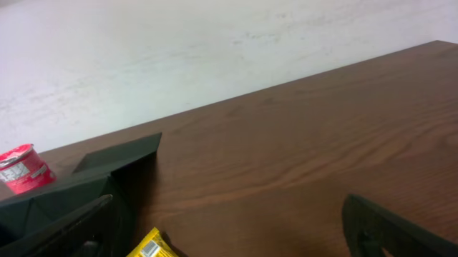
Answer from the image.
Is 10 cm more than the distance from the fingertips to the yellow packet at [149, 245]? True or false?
False.
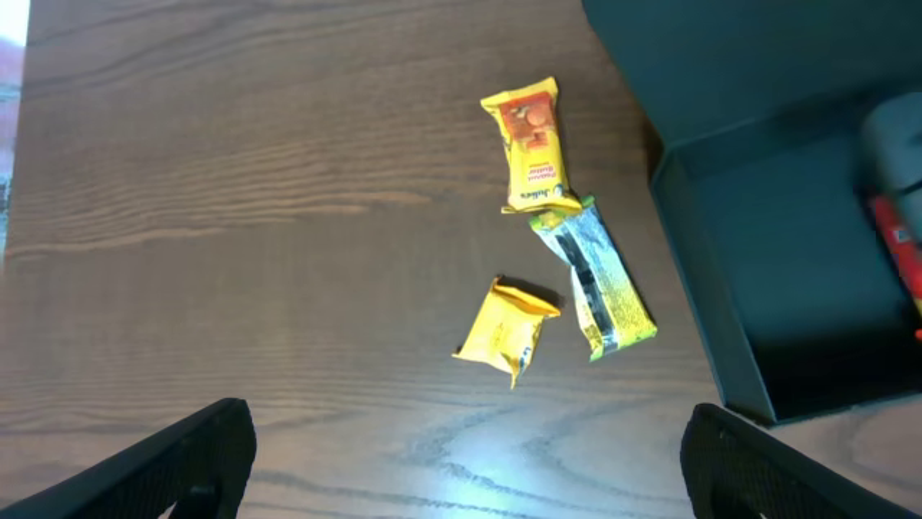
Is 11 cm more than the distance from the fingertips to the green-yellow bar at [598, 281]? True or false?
False.
